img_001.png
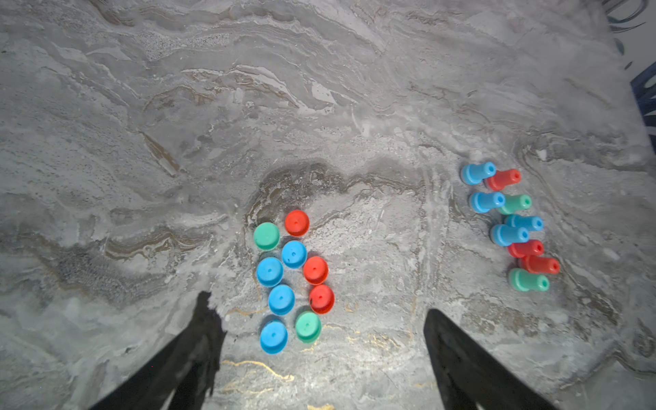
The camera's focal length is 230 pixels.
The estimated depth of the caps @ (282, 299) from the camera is 22.6 cm.
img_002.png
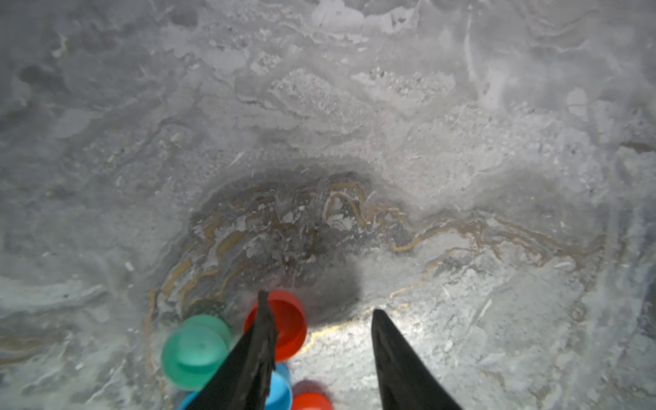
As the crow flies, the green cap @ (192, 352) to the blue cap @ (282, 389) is 4.1 cm.
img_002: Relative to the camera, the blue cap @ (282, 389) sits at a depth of 10.2 cm.
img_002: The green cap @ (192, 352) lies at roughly 9.6 cm from the camera.
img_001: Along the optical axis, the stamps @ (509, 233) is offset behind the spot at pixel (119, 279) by 8.3 cm.
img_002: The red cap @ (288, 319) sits 10.1 cm from the camera.
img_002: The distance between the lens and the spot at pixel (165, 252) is 9.6 cm.
